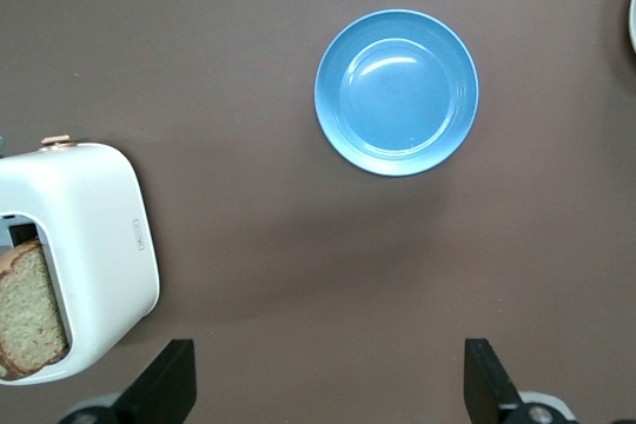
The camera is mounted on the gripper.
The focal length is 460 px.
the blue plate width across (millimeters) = 198
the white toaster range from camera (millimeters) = 437
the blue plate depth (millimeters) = 571
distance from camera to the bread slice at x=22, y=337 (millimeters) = 393
